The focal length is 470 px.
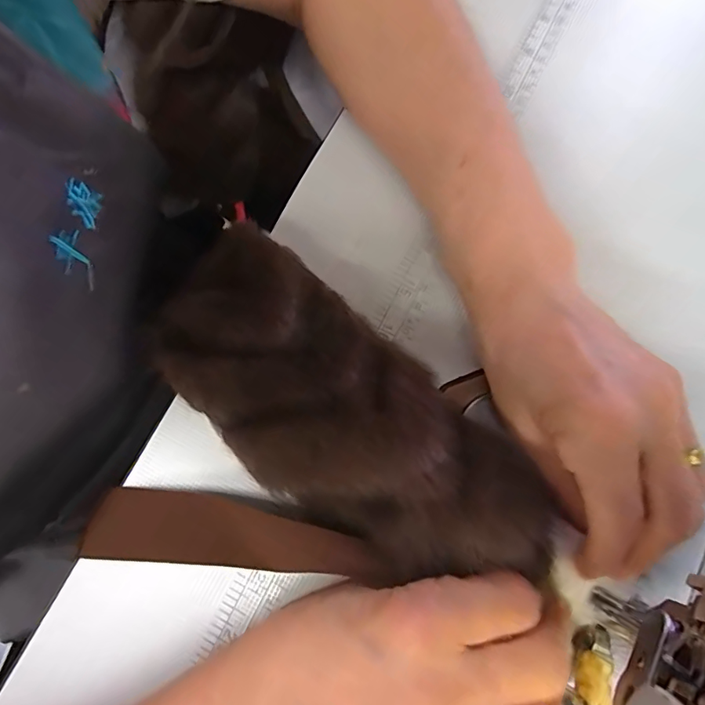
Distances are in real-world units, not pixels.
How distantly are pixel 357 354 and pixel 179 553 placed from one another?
118 millimetres

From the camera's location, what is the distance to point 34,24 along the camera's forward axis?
0.562ft

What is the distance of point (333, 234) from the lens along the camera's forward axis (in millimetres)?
246

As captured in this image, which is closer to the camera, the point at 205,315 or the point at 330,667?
the point at 330,667

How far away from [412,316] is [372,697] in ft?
0.499

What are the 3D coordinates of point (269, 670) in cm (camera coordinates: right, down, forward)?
(-2.8, 10.8, 16.1)

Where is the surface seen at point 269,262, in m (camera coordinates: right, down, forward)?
(-0.039, -0.042, 0.220)

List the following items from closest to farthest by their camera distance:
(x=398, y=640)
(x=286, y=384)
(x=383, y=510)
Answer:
(x=398, y=640) → (x=383, y=510) → (x=286, y=384)

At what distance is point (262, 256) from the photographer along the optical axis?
22.2cm

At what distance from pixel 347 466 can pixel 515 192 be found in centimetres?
13.0

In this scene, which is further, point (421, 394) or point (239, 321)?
point (239, 321)

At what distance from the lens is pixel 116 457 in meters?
0.319

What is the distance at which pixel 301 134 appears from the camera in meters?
0.342

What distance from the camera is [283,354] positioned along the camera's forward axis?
205 millimetres

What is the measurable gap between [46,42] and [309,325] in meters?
0.143

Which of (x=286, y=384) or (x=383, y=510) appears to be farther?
(x=286, y=384)

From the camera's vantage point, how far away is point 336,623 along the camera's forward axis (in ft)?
0.514

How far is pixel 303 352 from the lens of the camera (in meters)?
0.203

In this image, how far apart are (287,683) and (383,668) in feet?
0.126

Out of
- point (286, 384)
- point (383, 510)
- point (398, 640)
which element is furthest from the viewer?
point (286, 384)

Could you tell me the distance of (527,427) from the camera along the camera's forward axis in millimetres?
181

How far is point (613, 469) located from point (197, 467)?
0.549ft

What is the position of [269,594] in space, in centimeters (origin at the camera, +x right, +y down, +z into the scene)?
(-3.6, 10.4, 20.4)
